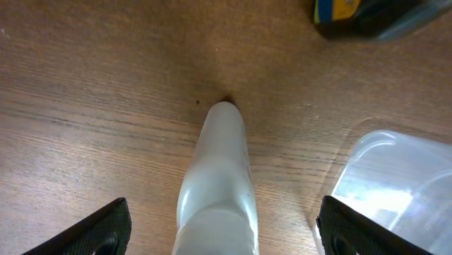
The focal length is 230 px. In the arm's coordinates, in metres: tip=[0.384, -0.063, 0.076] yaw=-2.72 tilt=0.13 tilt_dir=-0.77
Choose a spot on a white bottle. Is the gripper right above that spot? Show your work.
White bottle: at (217, 215)
Going straight down, the gripper lands at: (231, 135)
Error right in the image: about -0.002 m
Error up in the image: about 0.013 m (as if seen from straight overhead; perspective puts the point's pixel below the landing spot)
Image right, in the arm's axes = (cos(yaw), sin(yaw)) = (cos(-2.72), sin(-2.72)) = (-0.912, -0.409)
Image up, in the arm's axes = (-sin(yaw), cos(yaw)) = (0.409, -0.912)
Move = error right * image right + error up * image up = -0.002 * (-0.912, -0.409) + 0.013 * (0.409, -0.912) = (0.007, -0.011) m
Target = tip + move = (0.384, -0.063) + (0.007, -0.011) = (0.391, -0.074) m
Length of the move = sqrt(0.007^2 + (-0.011)^2) = 0.013 m
Lined up (within 0.02 m)? 0.013 < 0.02, so yes
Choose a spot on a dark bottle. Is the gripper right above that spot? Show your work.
Dark bottle: at (364, 20)
Going straight down, the gripper lands at: (231, 135)
Error right in the image: about 0.056 m
Error up in the image: about 0.076 m
Image right, in the arm's axes = (cos(yaw), sin(yaw)) = (cos(-2.72), sin(-2.72)) = (-0.912, -0.409)
Image up, in the arm's axes = (-sin(yaw), cos(yaw)) = (0.409, -0.912)
Move = error right * image right + error up * image up = 0.056 * (-0.912, -0.409) + 0.076 * (0.409, -0.912) = (-0.020, -0.092) m
Target = tip + move = (0.384, -0.063) + (-0.020, -0.092) = (0.364, -0.155) m
Length of the move = sqrt((-0.020)^2 + (-0.092)^2) = 0.094 m
Lined up (within 0.02 m)? 0.094 >= 0.02, so no
